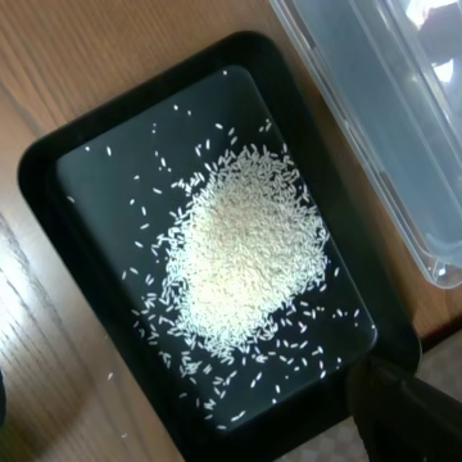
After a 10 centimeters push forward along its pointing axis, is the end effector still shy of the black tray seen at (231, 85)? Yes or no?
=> Yes
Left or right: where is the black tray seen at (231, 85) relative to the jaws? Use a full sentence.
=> The black tray seen at (231, 85) lies to the gripper's right.
